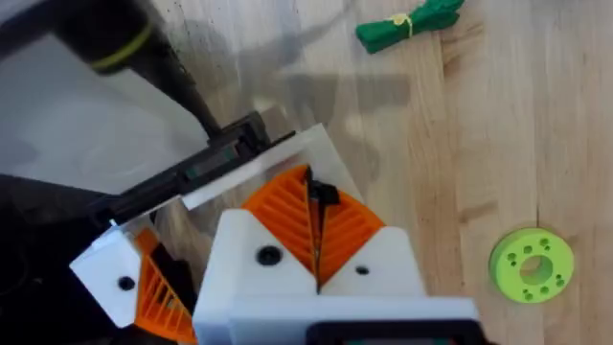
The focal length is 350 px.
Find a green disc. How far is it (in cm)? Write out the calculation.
Location: (531, 247)
Opposite edges: (489, 265), (573, 265)
Size in pixels = 573 - 489 = 84 px
True size ≈ 9.0 cm
Distance from the camera = focal length × true size / size in pixels = 350 × 9.0 / 84 = 37.5 cm
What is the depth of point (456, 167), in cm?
38.6
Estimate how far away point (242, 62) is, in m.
0.36
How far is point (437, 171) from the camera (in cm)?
38.7
